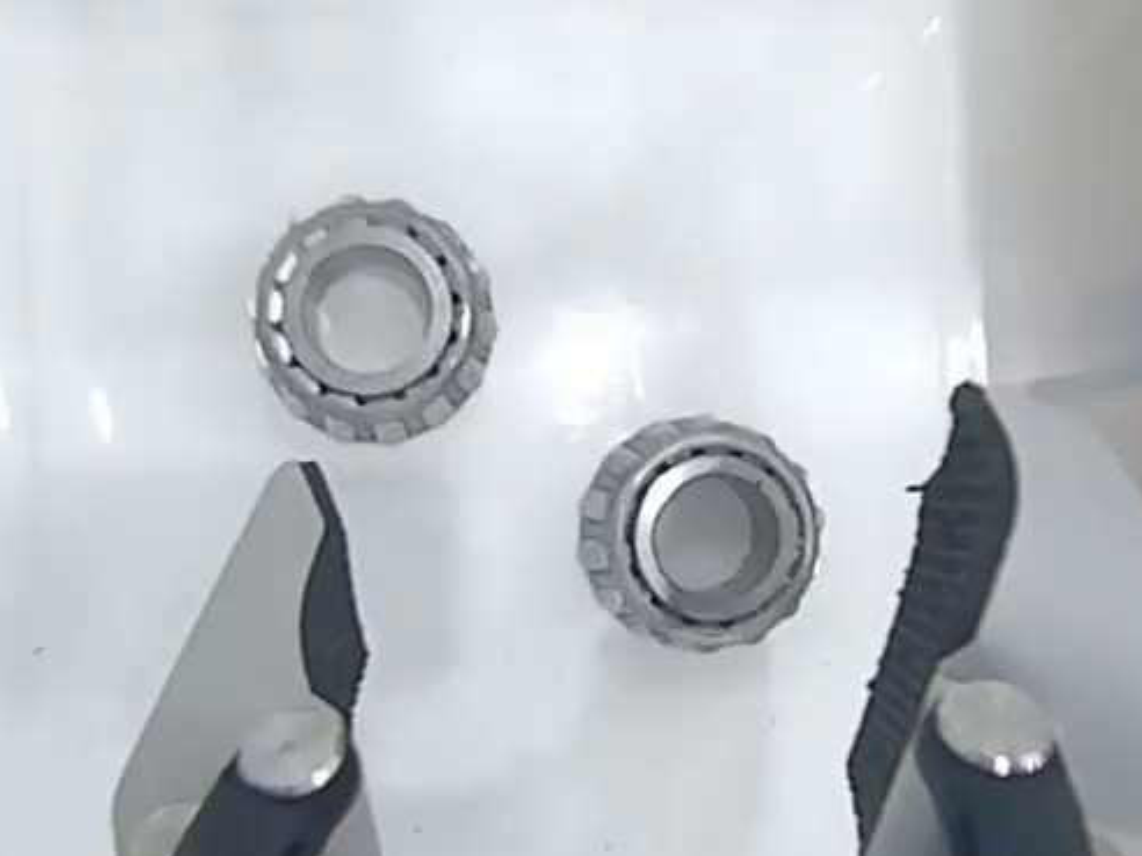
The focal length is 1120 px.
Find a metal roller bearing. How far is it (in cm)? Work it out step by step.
Pixel: (372, 300)
Edge pixels: (316, 215), (431, 427)
Size in the image = √((431 − 316)² + (427 − 215)²) = 241 px
Actual size ≈ 3.6 cm
Depth = focal length × actual size / size in the image = 1120 × 3.6 / 241 = 16.7 cm
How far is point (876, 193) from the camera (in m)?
0.190
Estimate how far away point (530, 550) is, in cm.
18.5
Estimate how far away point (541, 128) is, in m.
0.185
